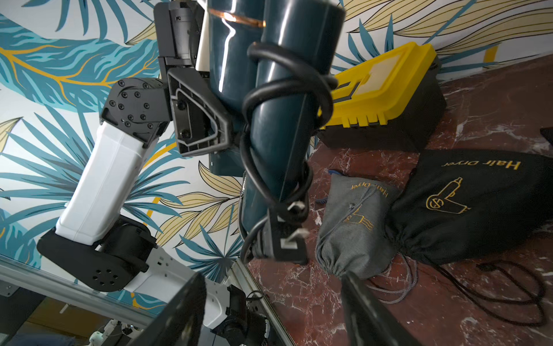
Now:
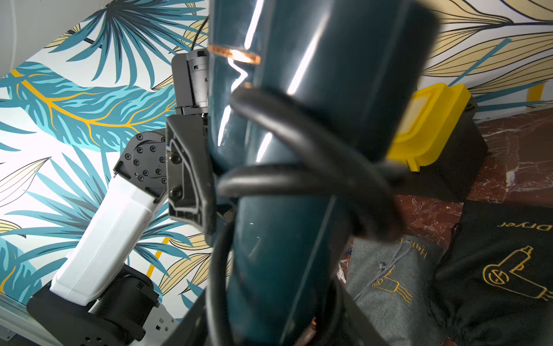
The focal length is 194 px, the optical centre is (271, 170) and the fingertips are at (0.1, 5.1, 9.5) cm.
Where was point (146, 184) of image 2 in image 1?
[133, 129]
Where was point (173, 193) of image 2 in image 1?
[182, 134]
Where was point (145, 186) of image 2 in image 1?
[133, 131]
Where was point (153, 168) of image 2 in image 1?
[138, 113]
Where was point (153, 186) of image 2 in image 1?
[139, 131]
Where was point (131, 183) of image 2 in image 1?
[119, 129]
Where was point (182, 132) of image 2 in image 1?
[186, 80]
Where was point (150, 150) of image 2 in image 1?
[134, 96]
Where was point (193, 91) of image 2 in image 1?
[176, 42]
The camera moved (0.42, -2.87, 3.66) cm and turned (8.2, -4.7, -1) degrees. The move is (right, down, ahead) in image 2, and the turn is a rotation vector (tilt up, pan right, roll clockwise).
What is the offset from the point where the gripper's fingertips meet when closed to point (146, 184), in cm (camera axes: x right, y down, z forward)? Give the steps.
In image 1: (133, 129)
Lens distortion: small, but non-square pixels can throw off triangulation
Depth by eye ≈ 21.7 cm
Right of the camera ≈ -14.0 cm
Down from the camera ≈ 1.4 cm
Offset = (right, down, depth) - fingertips = (-14.0, 1.4, 21.7) - (0.1, 5.1, 9.5) = (-14.1, -3.7, 12.2) cm
Between the fingers? no
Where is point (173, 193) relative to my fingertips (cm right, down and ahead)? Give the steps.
In image 1: (182, 134)
Lens distortion: small, but non-square pixels can throw off triangulation
Depth by eye ≈ 12.3 cm
Right of the camera = (x - centre x) · depth / focal length = (173 - 271) · 12.3 / 194 = -6.2 cm
Down from the camera = (y - centre y) · depth / focal length = (193 - 170) · 12.3 / 194 = 1.5 cm
Offset = (right, down, depth) - fingertips = (-6.2, 1.5, 12.3) - (0.1, 5.1, 9.5) = (-6.3, -3.6, 2.8) cm
Between the fingers? no
